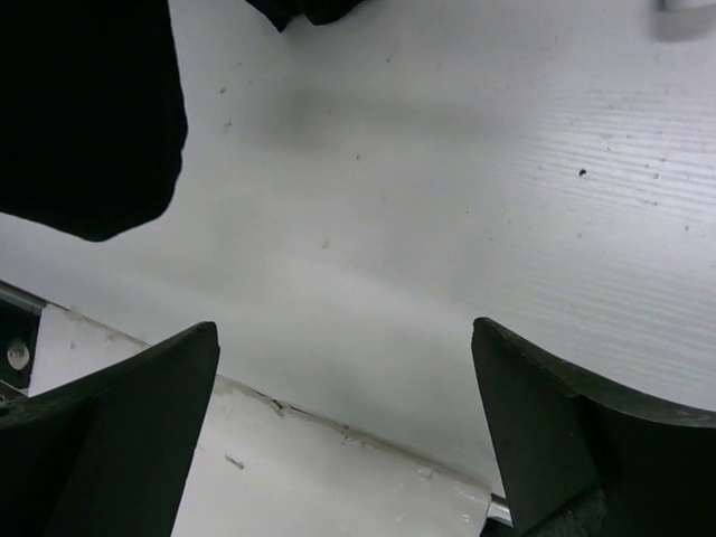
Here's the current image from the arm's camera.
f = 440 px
Relative to the camera, the spot at pixel (632, 156) sits at a depth of 23 cm.
From the spot at pixel (285, 271) to the spot at pixel (463, 366) it is 13 cm.
The depth of the spot at pixel (285, 271) is 31 cm.
In the real scene, the spot at pixel (632, 156) and the spot at pixel (608, 510) are separated by 21 cm, point to point.
